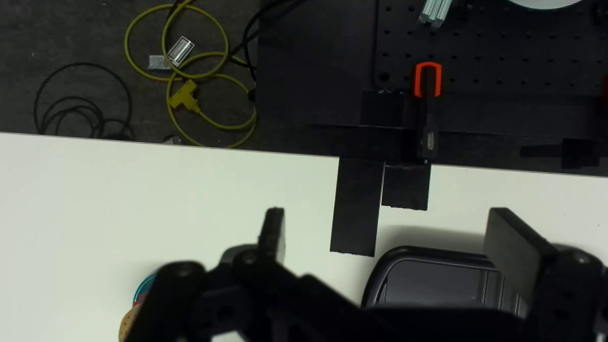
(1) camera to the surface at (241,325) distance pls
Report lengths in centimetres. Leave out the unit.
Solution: 11.7
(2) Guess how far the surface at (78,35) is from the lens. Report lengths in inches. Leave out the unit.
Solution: 56.2
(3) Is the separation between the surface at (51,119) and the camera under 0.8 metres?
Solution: No.
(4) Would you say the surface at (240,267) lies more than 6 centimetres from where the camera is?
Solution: Yes.
